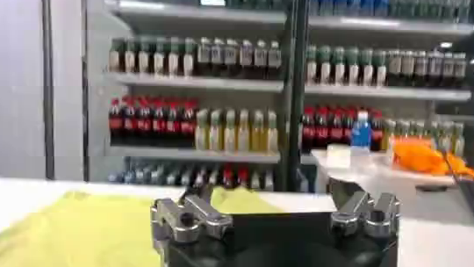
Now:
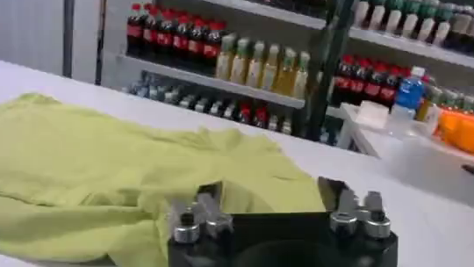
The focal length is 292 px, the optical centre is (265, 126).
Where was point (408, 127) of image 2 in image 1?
[370, 161]
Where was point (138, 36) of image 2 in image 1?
[119, 126]
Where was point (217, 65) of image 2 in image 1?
[195, 138]
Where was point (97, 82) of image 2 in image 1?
[86, 177]
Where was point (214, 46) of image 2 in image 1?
[190, 123]
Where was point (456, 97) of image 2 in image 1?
[408, 125]
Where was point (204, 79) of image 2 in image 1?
[186, 153]
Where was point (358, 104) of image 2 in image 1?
[325, 148]
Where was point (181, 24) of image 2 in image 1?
[158, 108]
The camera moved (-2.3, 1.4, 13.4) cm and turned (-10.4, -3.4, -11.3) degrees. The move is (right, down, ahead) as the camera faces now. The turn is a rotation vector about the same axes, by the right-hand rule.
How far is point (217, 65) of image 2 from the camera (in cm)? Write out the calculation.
Same point in image 1: (195, 138)
Lens distortion: small
With the camera's turn undone = (195, 138) rotated by (10.4, 3.4, 11.3) degrees = (216, 73)
Shift in y = 73 − 65 = 8 px, too small to triangulate
Estimated depth ≈ 132.1 cm
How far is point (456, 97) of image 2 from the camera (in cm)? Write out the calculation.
Same point in image 1: (408, 125)
Lens distortion: small
With the camera's turn undone = (408, 125) rotated by (10.4, 3.4, 11.3) degrees = (434, 102)
Shift in x = 434 − 456 = -22 px
Pixels from centre = 434 − 265 = 169 px
Depth = (focal length × move right − pixels from centre × move ahead) ÷ shift = (292 × (-2.3) − 169 × 13.4) ÷ (-22) = (-671.6 − 2264.6) ÷ (-22) = -2936.2 ÷ (-22) = 133.5 cm
